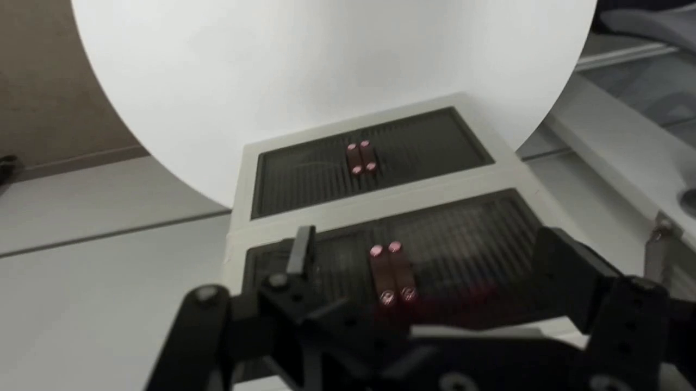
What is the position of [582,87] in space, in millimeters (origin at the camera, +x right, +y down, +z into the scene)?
(576, -266, 985)

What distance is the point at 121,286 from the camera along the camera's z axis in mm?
1012

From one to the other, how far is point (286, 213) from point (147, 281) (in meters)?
0.607

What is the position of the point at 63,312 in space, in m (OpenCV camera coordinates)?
(-0.704, 0.290, 0.987)

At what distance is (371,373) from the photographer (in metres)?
0.079

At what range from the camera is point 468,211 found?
528 millimetres

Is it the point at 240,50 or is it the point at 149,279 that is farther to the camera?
the point at 149,279

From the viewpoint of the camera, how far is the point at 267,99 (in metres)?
0.747

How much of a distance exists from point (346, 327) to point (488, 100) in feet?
2.548

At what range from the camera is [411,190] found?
0.582 m

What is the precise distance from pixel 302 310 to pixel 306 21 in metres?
0.649

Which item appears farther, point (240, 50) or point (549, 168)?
point (549, 168)

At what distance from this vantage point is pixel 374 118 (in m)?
0.777

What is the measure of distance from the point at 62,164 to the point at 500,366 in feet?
6.138

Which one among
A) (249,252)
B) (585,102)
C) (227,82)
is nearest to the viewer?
(249,252)

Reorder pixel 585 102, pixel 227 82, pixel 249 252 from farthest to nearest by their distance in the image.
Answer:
pixel 585 102 > pixel 227 82 > pixel 249 252

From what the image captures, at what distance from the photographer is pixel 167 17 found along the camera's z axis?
0.645 m

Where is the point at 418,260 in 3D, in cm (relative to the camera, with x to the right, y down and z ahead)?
(8.5, 8.0, 48.5)

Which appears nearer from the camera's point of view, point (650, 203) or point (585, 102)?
point (650, 203)

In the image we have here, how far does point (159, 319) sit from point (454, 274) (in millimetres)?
734

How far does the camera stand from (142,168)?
1455 mm

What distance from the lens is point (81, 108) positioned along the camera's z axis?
1.438 metres

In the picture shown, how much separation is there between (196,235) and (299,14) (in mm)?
695
